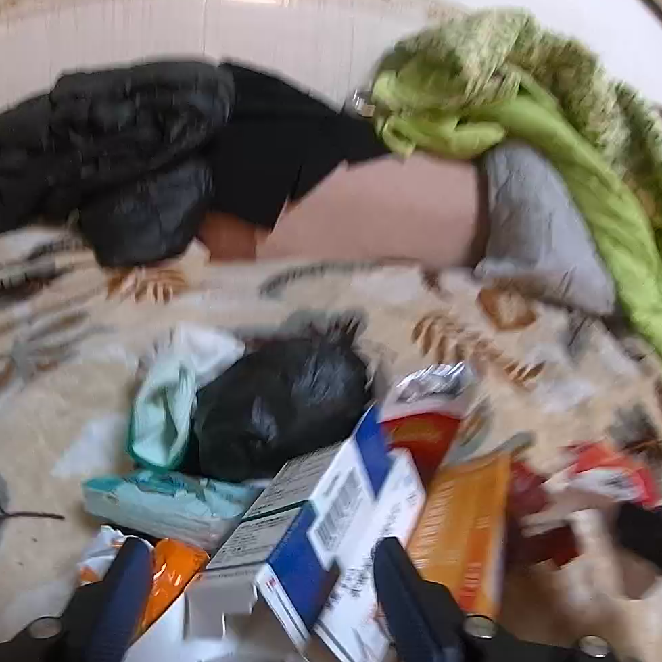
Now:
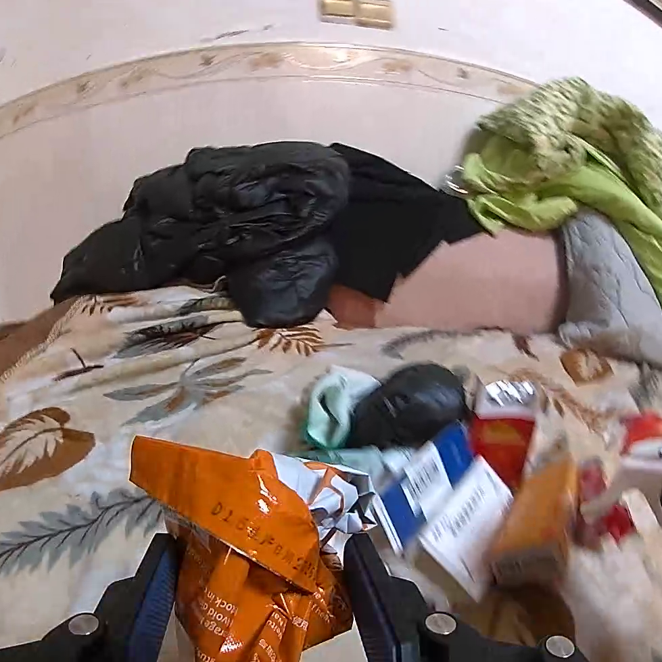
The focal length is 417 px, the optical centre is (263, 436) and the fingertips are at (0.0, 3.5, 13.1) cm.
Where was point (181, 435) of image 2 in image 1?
out of view
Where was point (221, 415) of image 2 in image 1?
[34, 404]
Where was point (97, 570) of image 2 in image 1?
out of view
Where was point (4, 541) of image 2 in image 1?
out of view
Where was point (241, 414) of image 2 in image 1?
[57, 400]
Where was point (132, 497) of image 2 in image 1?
out of view
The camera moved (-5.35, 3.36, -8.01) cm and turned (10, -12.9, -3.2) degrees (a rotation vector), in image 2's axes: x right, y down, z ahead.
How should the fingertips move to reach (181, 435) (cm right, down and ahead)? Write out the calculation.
Same point in image 1: out of view, so can't triangulate
Estimated depth: about 33.0 cm
Right of the camera = (x - centre x) * depth / focal length = (181 - 263) * 33.0 / 417 = -6.5 cm
Down from the camera = (y - centre y) * depth / focal length = (435 - 436) * 33.0 / 417 = -0.1 cm
From the fingertips = (right, down, depth) - fingertips = (-6.5, -0.1, 33.0) - (0.0, 3.5, 13.1) = (-6.5, -3.6, 19.9) cm
Between the fingers? no
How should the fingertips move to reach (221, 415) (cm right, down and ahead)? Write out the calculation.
Same point in image 1: (34, 404)
Lens distortion: too large to triangulate
Estimated depth: about 33.9 cm
Right of the camera = (x - centre x) * depth / focal length = (221 - 263) * 33.9 / 417 = -3.4 cm
Down from the camera = (y - centre y) * depth / focal length = (415 - 436) * 33.9 / 417 = -1.7 cm
From the fingertips = (right, down, depth) - fingertips = (-3.4, -1.7, 33.9) - (0.0, 3.5, 13.1) = (-3.4, -5.2, 20.8) cm
Between the fingers? no
